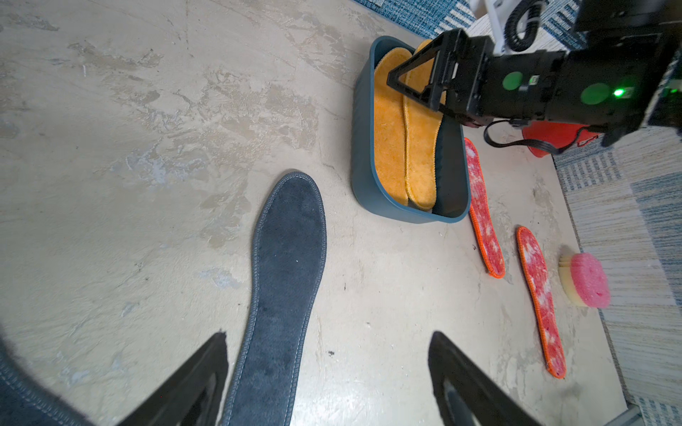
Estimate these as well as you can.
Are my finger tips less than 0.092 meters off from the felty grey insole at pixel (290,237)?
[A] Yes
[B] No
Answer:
B
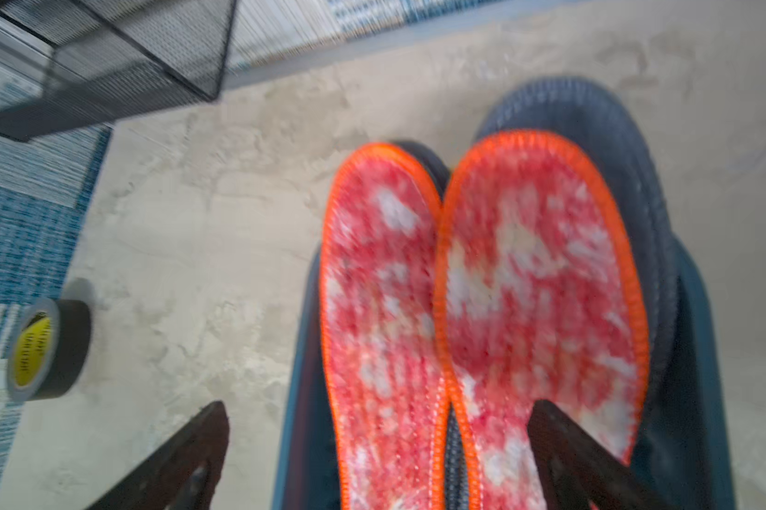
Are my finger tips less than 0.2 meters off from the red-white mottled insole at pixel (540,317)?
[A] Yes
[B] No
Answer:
A
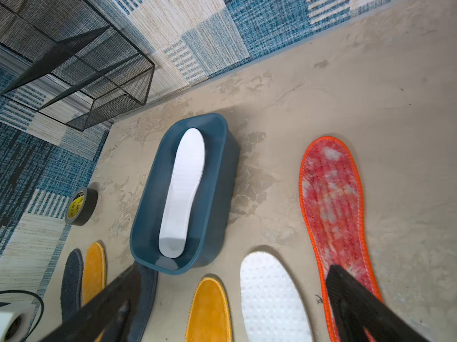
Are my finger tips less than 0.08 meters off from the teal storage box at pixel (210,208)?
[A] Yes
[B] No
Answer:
B
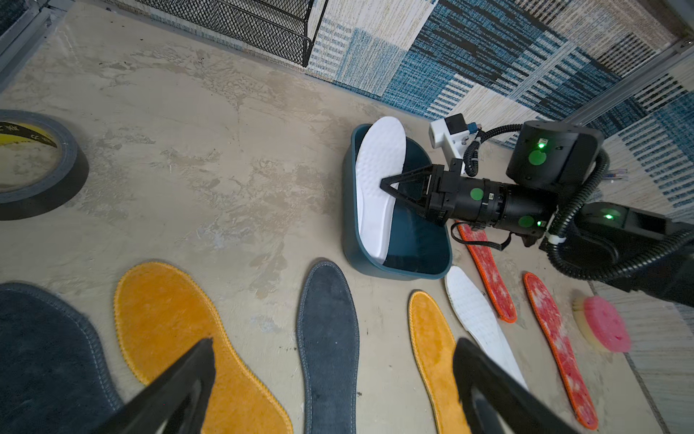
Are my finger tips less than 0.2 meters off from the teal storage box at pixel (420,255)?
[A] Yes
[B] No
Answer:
B
